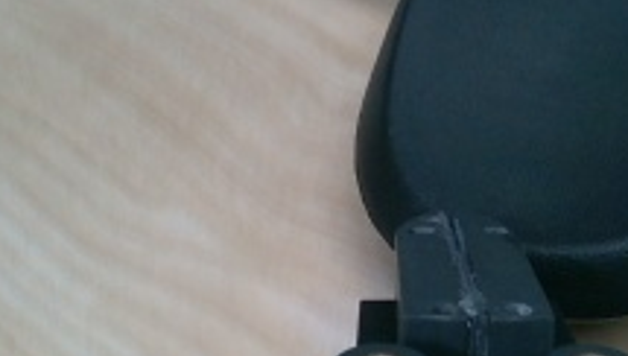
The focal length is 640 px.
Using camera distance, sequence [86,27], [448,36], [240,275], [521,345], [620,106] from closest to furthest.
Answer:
[521,345] < [620,106] < [448,36] < [240,275] < [86,27]

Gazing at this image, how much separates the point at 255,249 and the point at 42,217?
0.07m

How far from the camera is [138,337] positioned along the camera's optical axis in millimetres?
153

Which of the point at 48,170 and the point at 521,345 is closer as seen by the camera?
the point at 521,345

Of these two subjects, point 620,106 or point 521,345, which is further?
point 620,106

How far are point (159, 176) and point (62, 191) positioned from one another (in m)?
0.03

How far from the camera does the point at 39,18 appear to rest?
250 mm

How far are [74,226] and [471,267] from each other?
5.11 inches

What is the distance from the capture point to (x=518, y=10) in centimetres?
13.1

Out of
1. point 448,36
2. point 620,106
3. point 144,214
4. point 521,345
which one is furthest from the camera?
point 144,214

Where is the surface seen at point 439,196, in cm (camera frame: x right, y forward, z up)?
(2.1, 10.6, -0.3)

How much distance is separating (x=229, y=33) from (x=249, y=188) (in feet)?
0.21

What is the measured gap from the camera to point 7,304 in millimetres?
173

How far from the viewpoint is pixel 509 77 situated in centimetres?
12.0

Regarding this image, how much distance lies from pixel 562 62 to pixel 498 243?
0.05 meters

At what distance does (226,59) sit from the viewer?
0.665ft

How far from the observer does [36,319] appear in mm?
167

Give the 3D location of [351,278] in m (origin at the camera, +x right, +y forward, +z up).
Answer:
(0.009, 0.143, -0.023)

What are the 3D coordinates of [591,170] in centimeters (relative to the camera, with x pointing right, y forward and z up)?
(4.5, 9.9, 0.1)

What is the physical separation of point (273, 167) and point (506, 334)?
106 millimetres

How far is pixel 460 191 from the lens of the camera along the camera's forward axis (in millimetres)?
106

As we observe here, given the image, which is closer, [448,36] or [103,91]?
[448,36]

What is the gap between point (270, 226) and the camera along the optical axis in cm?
15.9
